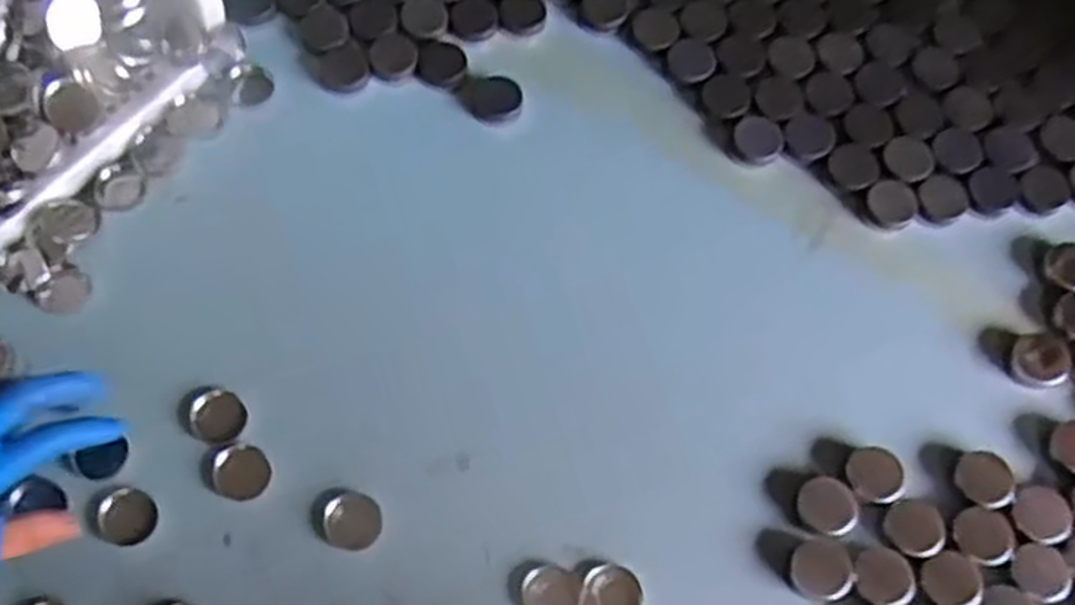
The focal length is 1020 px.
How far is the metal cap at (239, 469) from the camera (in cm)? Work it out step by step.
Opposite edges: (207, 473), (272, 473)
Actual size ≈ 3.9 cm
Apparent size = 272 - 207 = 65 px
Distance from the camera = focal length · actual size / apparent size = 1020 · 3.9 / 65 = 61.2 cm
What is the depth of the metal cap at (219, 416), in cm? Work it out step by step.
Opposite edges: (182, 416), (249, 416)
Actual size ≈ 4.0 cm
Apparent size = 249 - 182 = 67 px
Distance from the camera = focal length · actual size / apparent size = 1020 · 4.0 / 67 = 60.9 cm
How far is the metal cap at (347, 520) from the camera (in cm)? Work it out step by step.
Opposite edges: (320, 520), (383, 520)
Actual size ≈ 3.7 cm
Apparent size = 383 - 320 = 63 px
Distance from the camera = focal length · actual size / apparent size = 1020 · 3.7 / 63 = 59.9 cm
